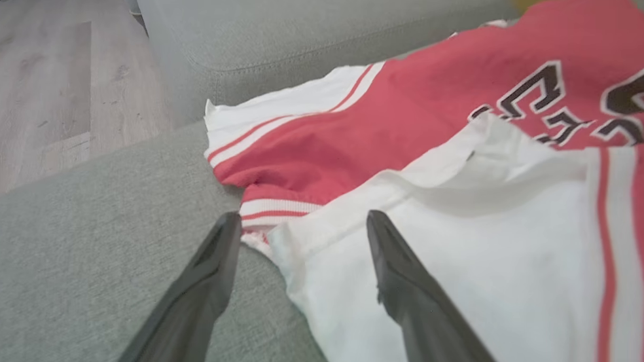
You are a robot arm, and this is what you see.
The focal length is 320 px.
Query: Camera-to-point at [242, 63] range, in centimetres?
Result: Around 38.9 centimetres.
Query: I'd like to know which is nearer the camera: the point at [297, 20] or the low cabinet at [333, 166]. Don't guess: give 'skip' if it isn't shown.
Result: skip
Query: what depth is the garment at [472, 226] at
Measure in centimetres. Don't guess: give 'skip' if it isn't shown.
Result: About 13.7 centimetres.
